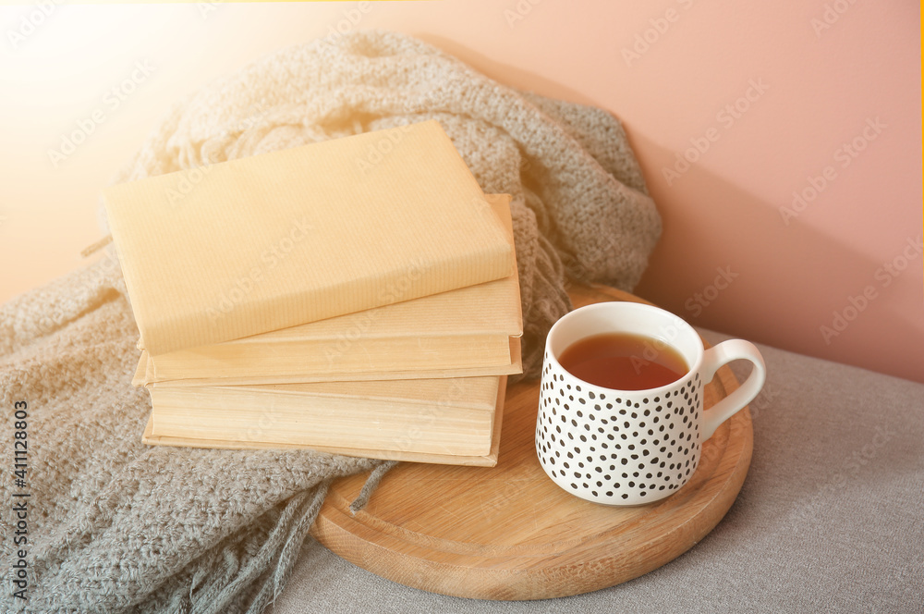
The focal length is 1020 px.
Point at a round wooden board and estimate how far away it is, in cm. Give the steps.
Location: (527, 515)
Opposite edges: (323, 545), (745, 474)
Size in pixels = sqrt((745 - 323)^2 + (545 - 474)^2) = 428 px
Physical size: about 22.1 cm
Depth = focal length * physical size / size in pixels = 1020 * 22.1 / 428 = 52.7 cm
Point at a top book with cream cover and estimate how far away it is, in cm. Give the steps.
Location: (302, 235)
Opposite edges: (122, 265), (488, 207)
Size in pixels = sqrt((488 - 122)^2 + (265 - 207)^2) = 371 px
Physical size: about 19.8 cm
Depth = focal length * physical size / size in pixels = 1020 * 19.8 / 371 = 54.4 cm
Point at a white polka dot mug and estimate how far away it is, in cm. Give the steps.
Location: (632, 420)
Opposite edges: (543, 468), (743, 340)
Size in pixels = sqrt((743 - 543)^2 + (468 - 340)^2) = 237 px
Physical size: about 12.0 cm
Depth = focal length * physical size / size in pixels = 1020 * 12.0 / 237 = 51.6 cm
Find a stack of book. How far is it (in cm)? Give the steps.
Location: (325, 299)
Opposite edges: (126, 280), (521, 317)
Size in pixels = sqrt((521 - 126)^2 + (317 - 280)^2) = 397 px
Physical size: about 21.0 cm
Depth = focal length * physical size / size in pixels = 1020 * 21.0 / 397 = 54.0 cm
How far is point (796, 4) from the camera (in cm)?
60.8
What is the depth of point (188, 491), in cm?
52.6
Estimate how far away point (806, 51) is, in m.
0.617
